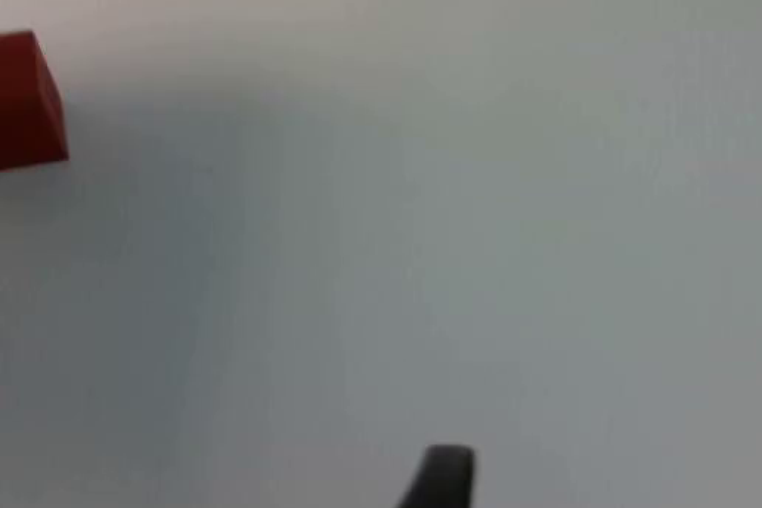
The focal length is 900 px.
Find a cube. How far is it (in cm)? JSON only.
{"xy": [30, 101], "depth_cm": 43.0}
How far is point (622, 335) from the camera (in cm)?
42.5
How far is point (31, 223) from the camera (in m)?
0.430
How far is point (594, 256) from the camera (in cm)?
44.9
